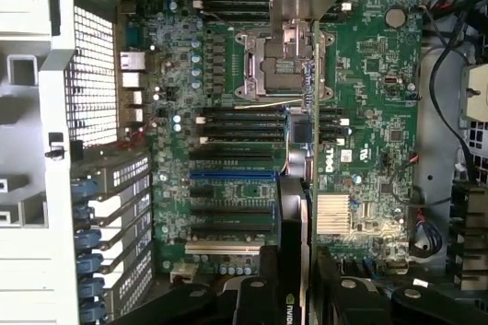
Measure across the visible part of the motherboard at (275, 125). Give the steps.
Actual size ≈ 28.7 cm
Edges: (144, 123), (416, 129)
Size in the image = √((416 - 144)² + (129 - 123)²) = 272 px
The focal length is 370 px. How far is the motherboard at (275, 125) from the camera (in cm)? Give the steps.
Depth = focal length · actual size / size in the image = 370 · 28.7 / 272 = 39.0 cm
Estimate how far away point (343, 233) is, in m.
0.40
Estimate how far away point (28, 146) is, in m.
0.40
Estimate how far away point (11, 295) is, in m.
0.44
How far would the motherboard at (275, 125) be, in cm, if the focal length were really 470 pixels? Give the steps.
Depth = focal length · actual size / size in the image = 470 · 28.7 / 272 = 49.6 cm
